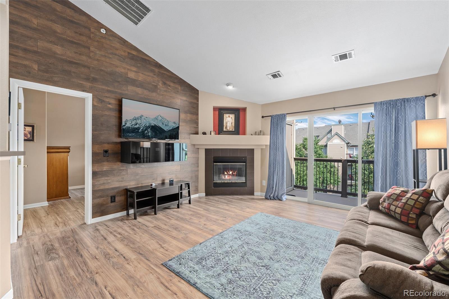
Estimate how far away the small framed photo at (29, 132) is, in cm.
403.5
